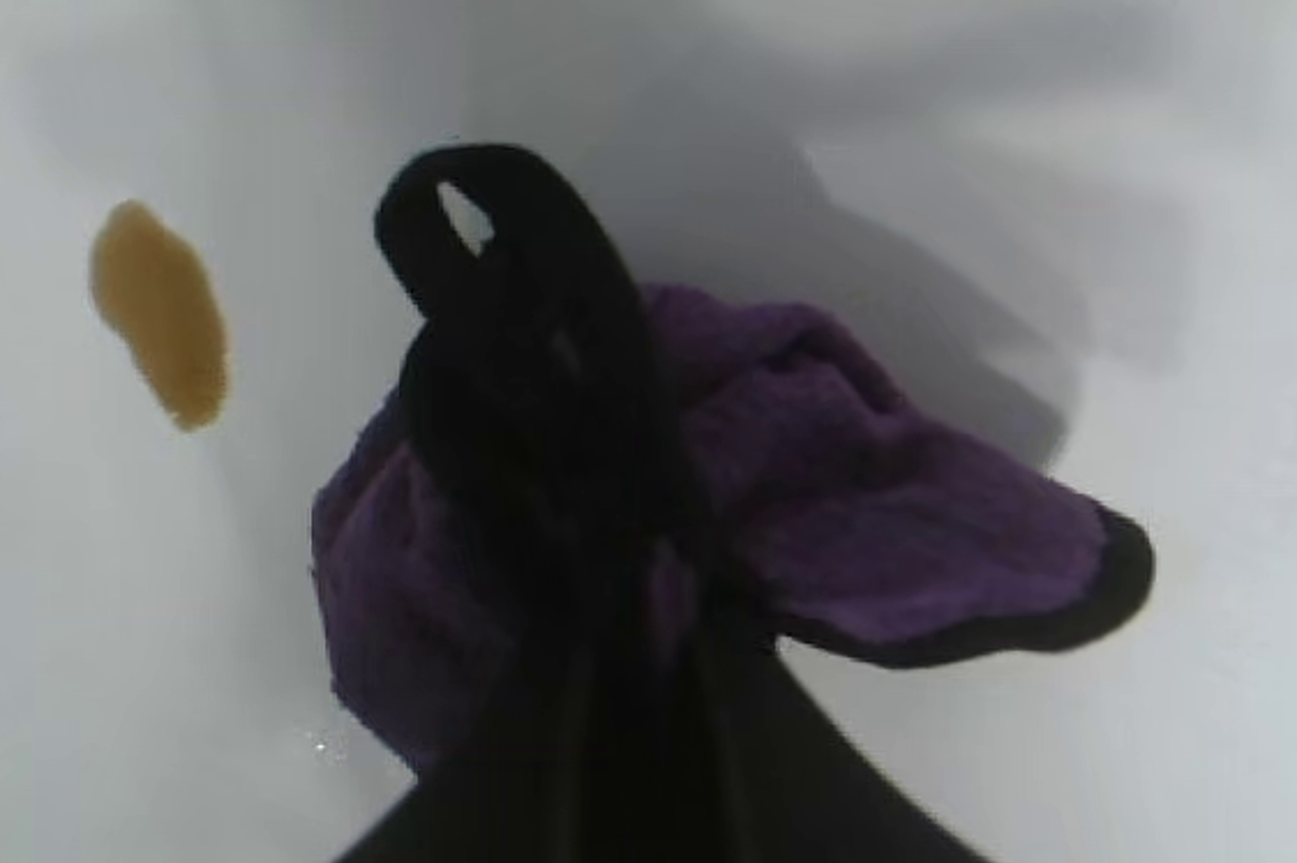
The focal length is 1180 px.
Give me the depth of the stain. 228mm
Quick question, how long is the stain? 40mm
